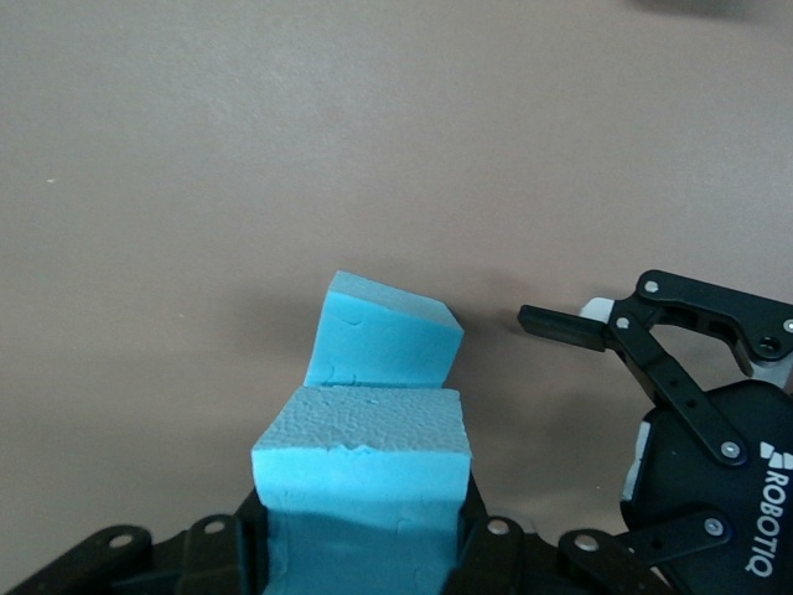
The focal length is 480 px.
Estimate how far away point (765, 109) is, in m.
0.248
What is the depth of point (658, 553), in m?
0.151
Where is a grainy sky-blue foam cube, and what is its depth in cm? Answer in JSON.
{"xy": [384, 335], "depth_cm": 19.6}
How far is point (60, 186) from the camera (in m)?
0.231
